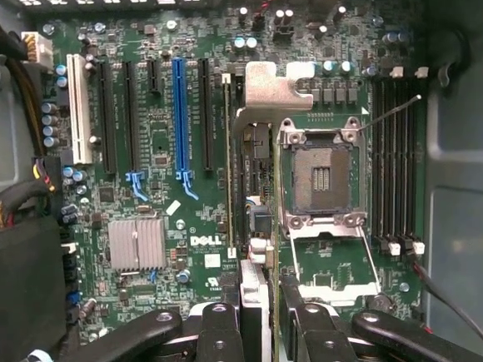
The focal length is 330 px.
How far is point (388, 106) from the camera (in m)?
0.273
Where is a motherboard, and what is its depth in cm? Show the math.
Location: (177, 195)
Opposite edges: (64, 178), (423, 150)
Size in pixels = sqrt((423 - 64)**2 + (178 - 150)**2) = 360 px
Physical size ~ 30.2 cm
Depth = focal length * physical size / size in pixels = 330 * 30.2 / 360 = 27.7 cm
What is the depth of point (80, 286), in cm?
28.2
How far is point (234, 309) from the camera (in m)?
0.109
